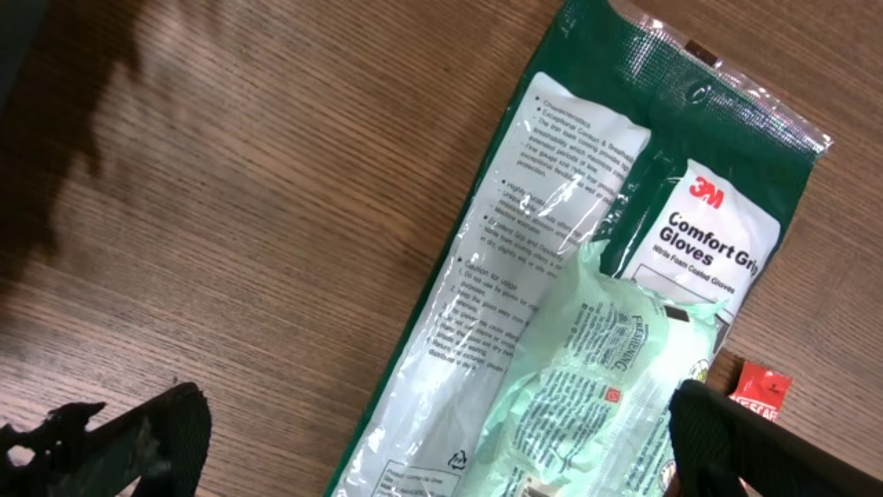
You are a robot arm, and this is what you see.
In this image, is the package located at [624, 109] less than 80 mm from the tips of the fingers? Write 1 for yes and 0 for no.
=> 0
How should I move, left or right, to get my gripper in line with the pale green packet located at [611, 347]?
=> Right
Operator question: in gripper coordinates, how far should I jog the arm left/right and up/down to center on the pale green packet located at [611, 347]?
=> Right by 58 mm / down by 24 mm
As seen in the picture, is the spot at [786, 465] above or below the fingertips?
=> Below
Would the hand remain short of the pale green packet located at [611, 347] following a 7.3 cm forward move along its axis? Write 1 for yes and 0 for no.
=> 0
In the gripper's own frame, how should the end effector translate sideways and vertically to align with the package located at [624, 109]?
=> Right by 73 mm / up by 44 mm
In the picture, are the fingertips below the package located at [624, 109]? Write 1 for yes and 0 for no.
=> 1
